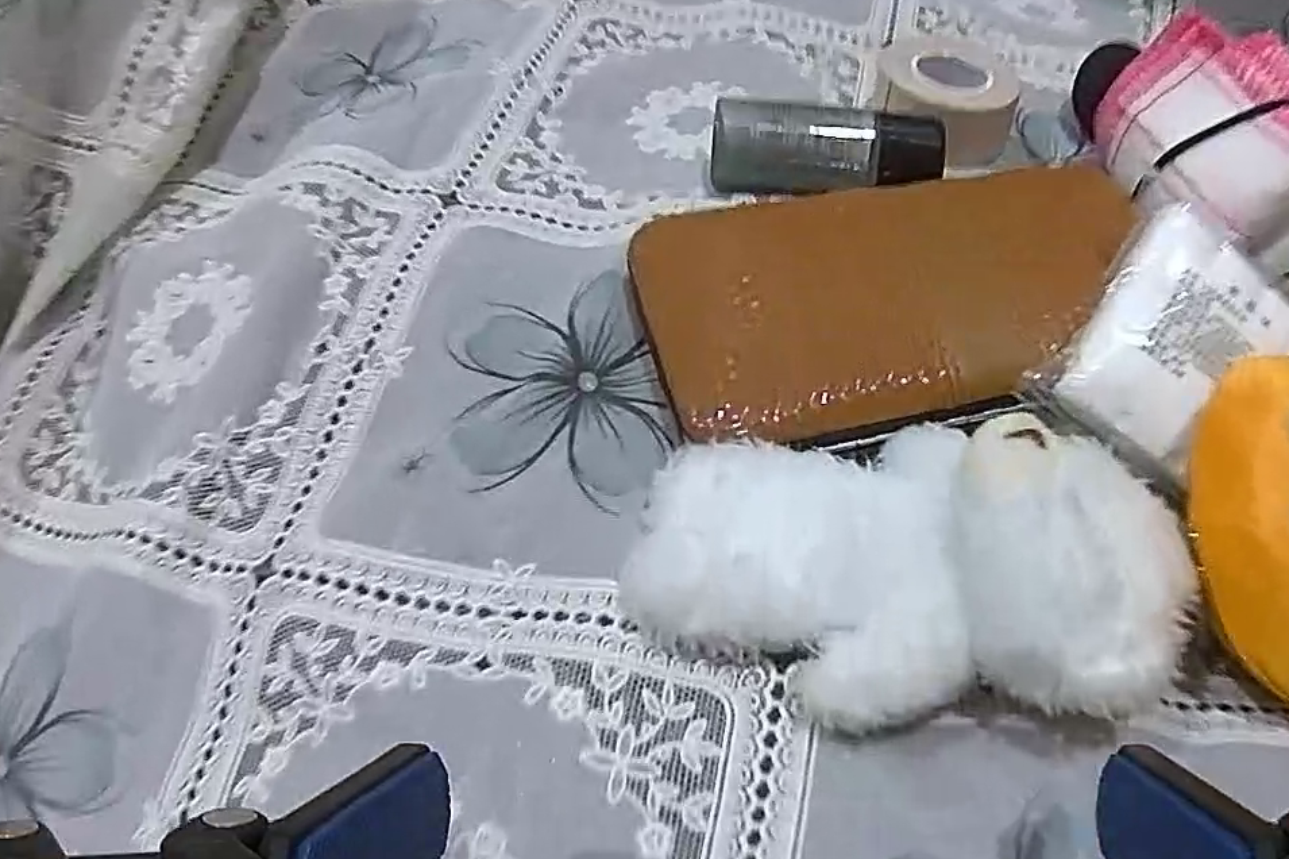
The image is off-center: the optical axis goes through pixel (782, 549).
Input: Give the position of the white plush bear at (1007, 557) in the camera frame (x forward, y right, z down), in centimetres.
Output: [17.9, 4.1, 0.6]
